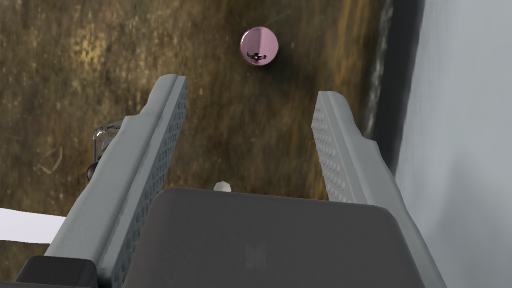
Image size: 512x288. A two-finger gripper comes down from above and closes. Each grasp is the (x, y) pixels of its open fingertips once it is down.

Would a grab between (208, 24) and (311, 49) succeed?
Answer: Yes

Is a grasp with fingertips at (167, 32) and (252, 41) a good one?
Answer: No

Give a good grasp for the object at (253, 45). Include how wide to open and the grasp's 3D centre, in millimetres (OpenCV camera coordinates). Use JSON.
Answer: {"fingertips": [[231, 25], [282, 71]], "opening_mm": 45, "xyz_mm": [1, -63, 267]}

